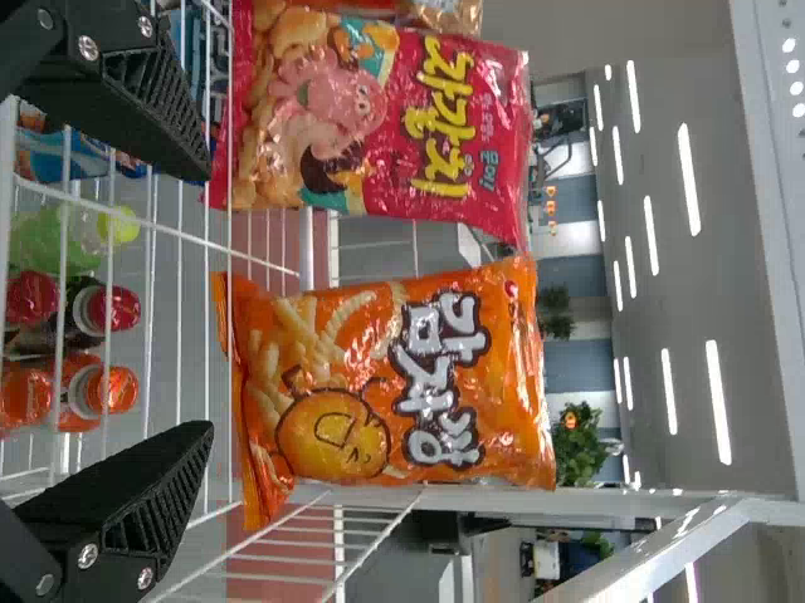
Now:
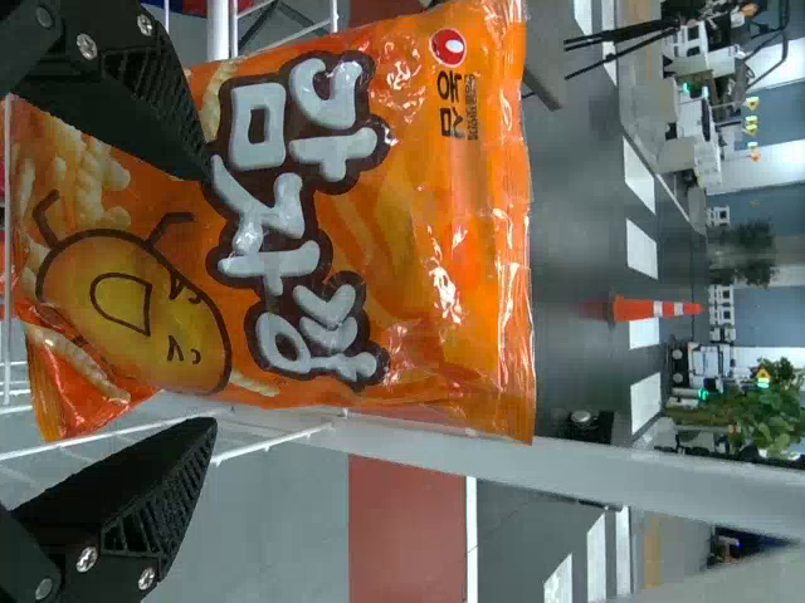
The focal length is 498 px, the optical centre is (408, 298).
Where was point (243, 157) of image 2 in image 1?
[415, 347]
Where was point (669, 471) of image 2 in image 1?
[618, 496]
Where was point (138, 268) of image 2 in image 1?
[349, 409]
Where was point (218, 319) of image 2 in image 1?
[387, 435]
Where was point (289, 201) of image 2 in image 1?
[441, 371]
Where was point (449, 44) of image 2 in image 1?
[511, 288]
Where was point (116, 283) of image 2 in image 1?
[333, 418]
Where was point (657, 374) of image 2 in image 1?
hidden
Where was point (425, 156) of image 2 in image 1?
[506, 347]
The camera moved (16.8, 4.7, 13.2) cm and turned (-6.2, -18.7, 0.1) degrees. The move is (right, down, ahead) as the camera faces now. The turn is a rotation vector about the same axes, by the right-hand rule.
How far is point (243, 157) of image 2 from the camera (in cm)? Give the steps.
In image 1: (415, 347)
Lens distortion: small
Without the rotation = (415, 347) rotated by (6.2, 18.7, -0.1) degrees = (584, 294)
Shift in x = 584 - 243 = 341 px
Pixels from centre = 584 - 408 = 176 px
Depth = (focal length * move right - pixels from centre * move ahead) / shift = (498 * 16.8 - 176 * 13.2) / 341 = (8366.4 - 2323.2) / 341 = 6043.2 / 341 = 17.7 cm
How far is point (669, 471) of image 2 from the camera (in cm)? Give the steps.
In image 1: (618, 496)
Lens distortion: small
Without the rotation = (618, 496) rotated by (6.2, 18.7, -0.1) degrees = (835, 471)
Shift in x = 835 - 669 = 166 px
Pixels from centre = 835 - 408 = 427 px
Depth = (focal length * move right - pixels from centre * move ahead) / shift = (498 * 16.8 - 427 * 13.2) / 166 = (8366.4 - 5636.4) / 166 = 2730 / 166 = 16.4 cm
